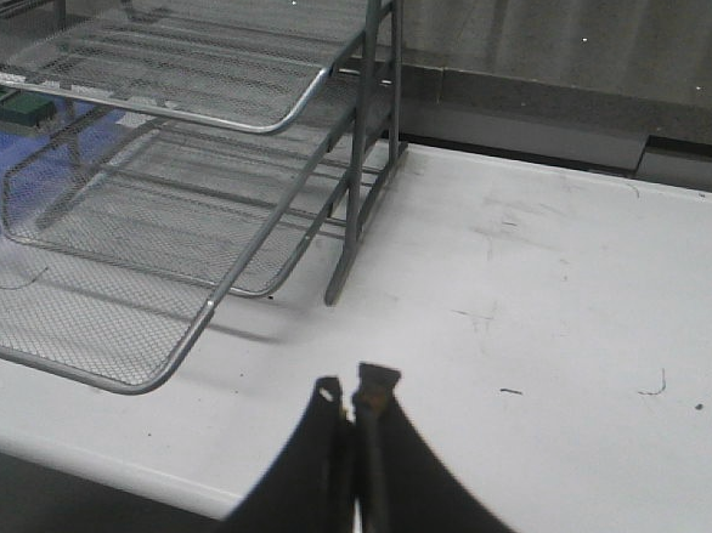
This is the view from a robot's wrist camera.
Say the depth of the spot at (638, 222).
0.603m.
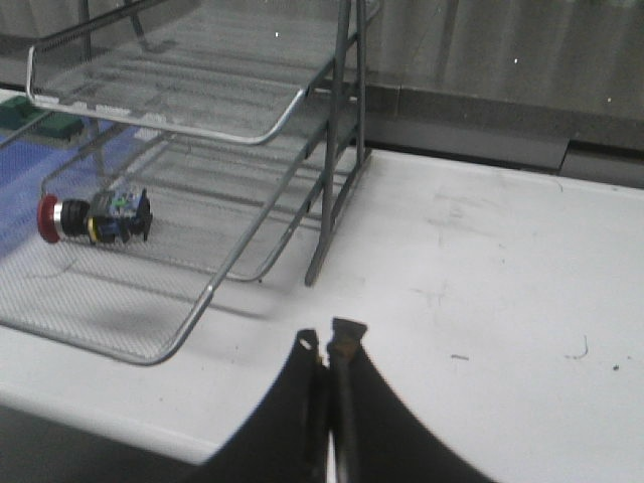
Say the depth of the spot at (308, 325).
0.447m.
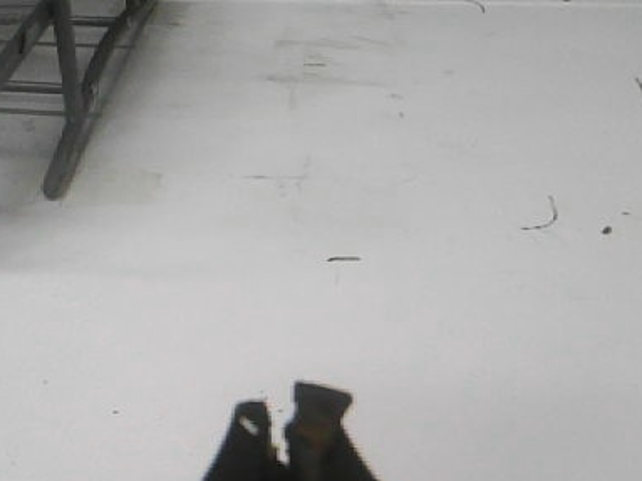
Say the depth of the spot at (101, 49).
0.514m.
